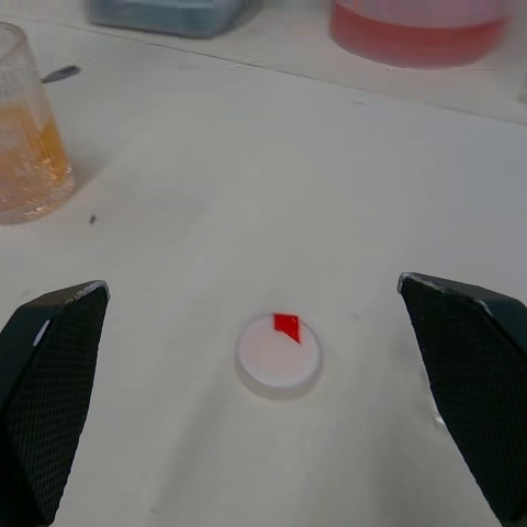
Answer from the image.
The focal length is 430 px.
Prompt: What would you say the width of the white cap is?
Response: ~37 mm

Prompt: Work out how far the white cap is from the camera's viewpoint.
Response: ~186 mm

